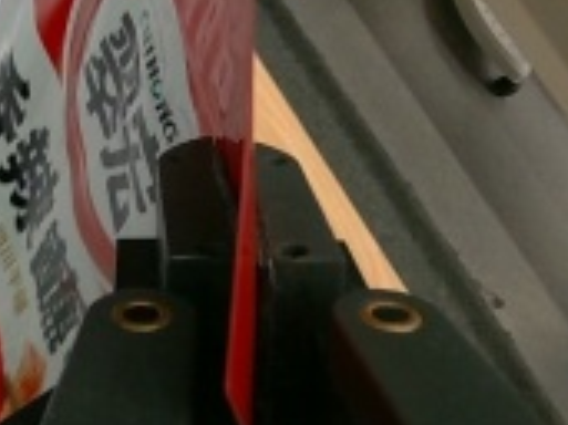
- Check whether point (466, 68) lies at a greater depth than the packet at pixel (104, 154).
- Yes.
- Can you tell me which is farther away, point (333, 363) or point (14, 297)?
- Point (14, 297).
- Compute the depth of point (307, 283) in camera coordinates. Report lengths in centimeters. No need to be exact. Don't use digits.
- Eight centimetres.
- What depth does the camera see point (68, 14) at, in centimeters? No need to be exact. Don't use digits.
- Fifteen centimetres.
